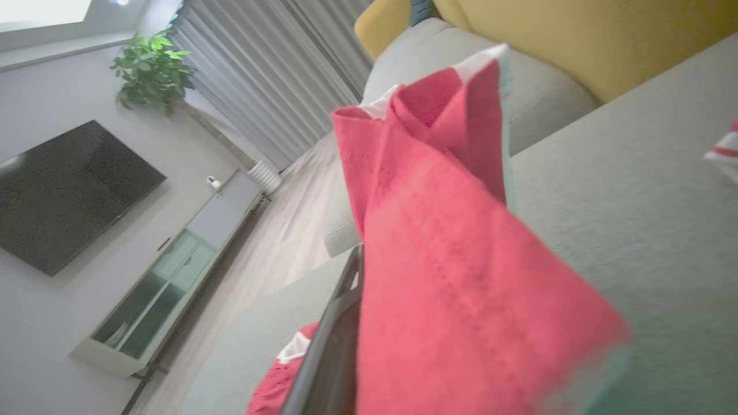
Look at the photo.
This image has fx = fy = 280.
camera-to-point at [198, 257] distance: 2.2 m
the point at [370, 22] distance from lens: 2.3 m
the point at [207, 261] camera depth: 2.3 m
range to the point at [348, 40]: 3.1 m
more distant of the point at [106, 138] / the point at [563, 61]: the point at [106, 138]
the point at [106, 241] to the point at [207, 261] dist: 0.7 m
the point at [106, 241] depth: 2.1 m
